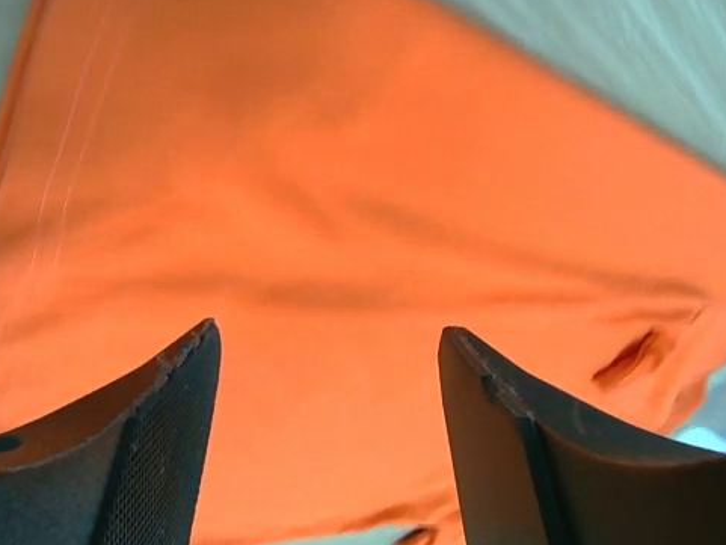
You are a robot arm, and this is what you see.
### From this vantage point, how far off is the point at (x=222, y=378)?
Approximately 24.4cm.

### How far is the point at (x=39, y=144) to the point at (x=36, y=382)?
Approximately 9.4cm.

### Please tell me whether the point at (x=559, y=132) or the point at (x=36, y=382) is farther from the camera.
The point at (x=559, y=132).

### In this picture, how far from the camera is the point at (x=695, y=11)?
Approximately 22.0cm.

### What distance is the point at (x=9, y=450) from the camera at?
Approximately 7.0cm.

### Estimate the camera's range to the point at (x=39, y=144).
Approximately 14.7cm.

